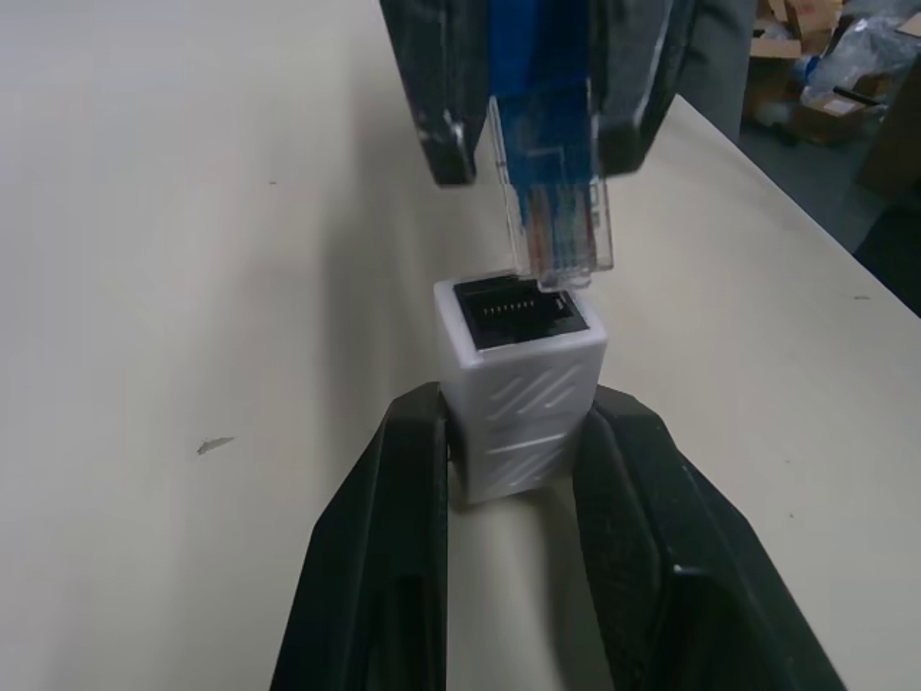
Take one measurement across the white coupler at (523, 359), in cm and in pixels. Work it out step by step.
True size ≈ 3.4 cm
Edges: (509, 270), (542, 479)
Size in pixels = √((542 - 509)² + (479 - 270)²) = 212 px
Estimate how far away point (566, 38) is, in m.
0.07
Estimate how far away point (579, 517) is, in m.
0.09
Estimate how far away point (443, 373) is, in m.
0.09
